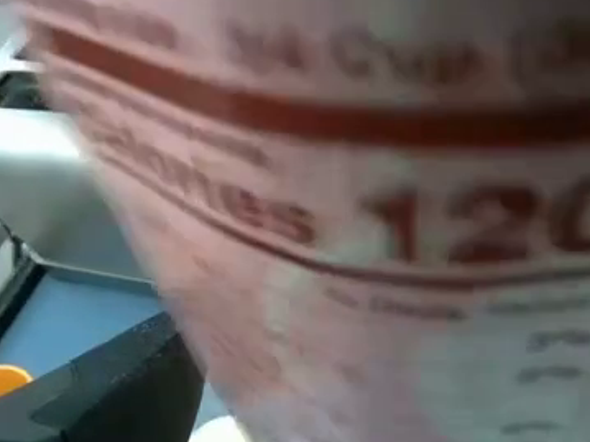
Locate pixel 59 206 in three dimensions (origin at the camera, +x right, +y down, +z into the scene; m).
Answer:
(-0.175, -0.011, 0.405)

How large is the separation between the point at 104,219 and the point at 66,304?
152 millimetres

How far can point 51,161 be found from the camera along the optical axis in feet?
1.219

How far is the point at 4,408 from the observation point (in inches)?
2.49

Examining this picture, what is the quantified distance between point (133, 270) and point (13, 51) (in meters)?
0.196

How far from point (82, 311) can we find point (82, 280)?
3.2 centimetres

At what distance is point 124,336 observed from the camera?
86 mm

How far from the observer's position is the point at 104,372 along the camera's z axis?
7.2cm

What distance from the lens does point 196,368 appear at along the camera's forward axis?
97 mm

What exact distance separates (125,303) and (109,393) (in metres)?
0.449

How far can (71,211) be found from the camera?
0.407 meters

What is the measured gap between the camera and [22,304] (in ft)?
1.697

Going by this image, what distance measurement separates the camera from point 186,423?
9.3 cm

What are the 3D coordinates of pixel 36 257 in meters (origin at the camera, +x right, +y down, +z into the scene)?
(-0.237, 0.034, 0.498)

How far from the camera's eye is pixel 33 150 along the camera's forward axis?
0.375 metres

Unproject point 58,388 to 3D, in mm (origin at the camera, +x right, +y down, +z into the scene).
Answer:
(-30, 21, 68)
